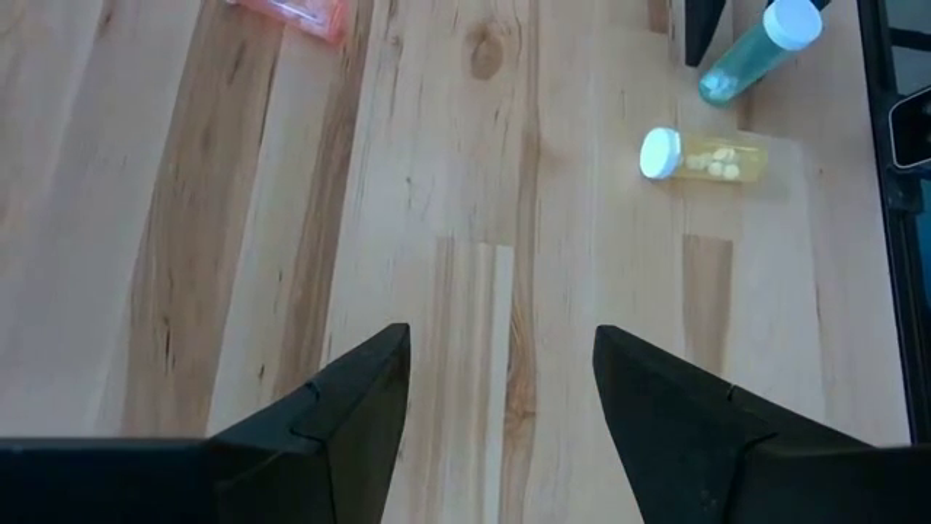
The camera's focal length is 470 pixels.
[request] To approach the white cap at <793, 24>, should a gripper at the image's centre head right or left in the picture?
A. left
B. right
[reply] B
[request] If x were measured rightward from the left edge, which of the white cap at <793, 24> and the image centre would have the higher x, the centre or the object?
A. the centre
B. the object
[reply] B
